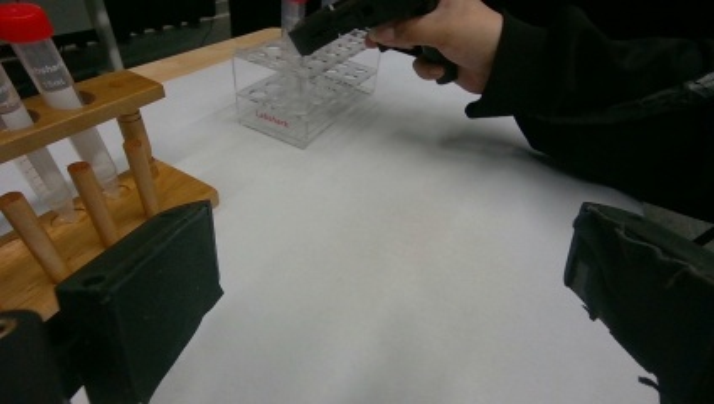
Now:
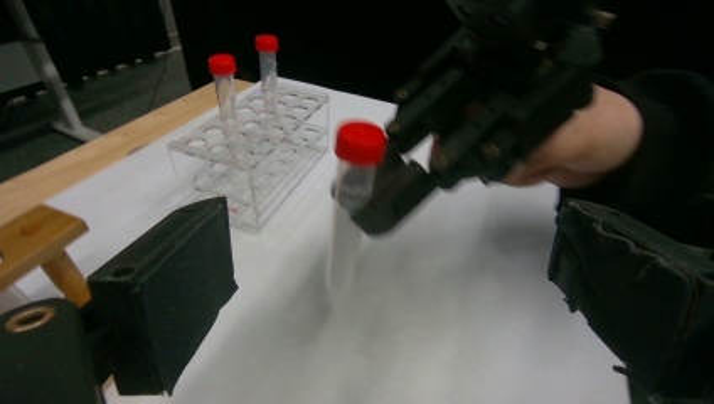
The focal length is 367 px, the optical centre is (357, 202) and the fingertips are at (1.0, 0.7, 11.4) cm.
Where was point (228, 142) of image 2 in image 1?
[287, 57]
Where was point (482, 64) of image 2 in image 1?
out of view
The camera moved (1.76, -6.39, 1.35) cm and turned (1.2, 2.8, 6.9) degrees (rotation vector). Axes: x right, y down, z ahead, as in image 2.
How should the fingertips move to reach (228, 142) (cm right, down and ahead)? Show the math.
Match in image 1: (287, 57)
Lens distortion: small
Corrected for the turn = (287, 57) rotated by (-1.2, -2.8, -6.9) degrees = (252, 75)
Parallax in y = 75 - 142 = -67 px
Pixels from centre = 75 - 202 = -127 px
Depth = (focal length · move down - pixels from centre · move ahead) / parallax = (367 · (-6.39) - (-127) · 1.35) / (-67) = (-2345.13 - (-171.45)) / (-67) = -2173.68 / (-67) = 32.4 cm
Right of the camera = (x - centre x) · depth / focal length = (228 - 357) · 32.4 / 367 = -11.4 cm
Down from the camera = (y - centre y) · depth / focal length = (142 - 202) · 32.4 / 367 = -5.3 cm
Offset = (right, down, depth) - fingertips = (-11.4, -5.3, 32.4) - (1.0, 0.7, 11.4) = (-12.4, -6.0, 21.0) cm
Would closing now pinch that exact spot? no
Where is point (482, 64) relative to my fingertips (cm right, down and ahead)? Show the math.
Match in image 1: out of view, so can't triangulate
Depth ≈ 18.2 cm
Right of the camera = (x - centre x) · depth / focal length = (482 - 357) · 18.2 / 367 = 6.2 cm
Down from the camera = (y - centre y) · depth / focal length = (64 - 202) · 18.2 / 367 = -6.8 cm
Offset = (right, down, depth) - fingertips = (6.2, -6.8, 18.2) - (1.0, 0.7, 11.4) = (5.2, -7.5, 6.8) cm
Would closing now pinch that exact spot? no
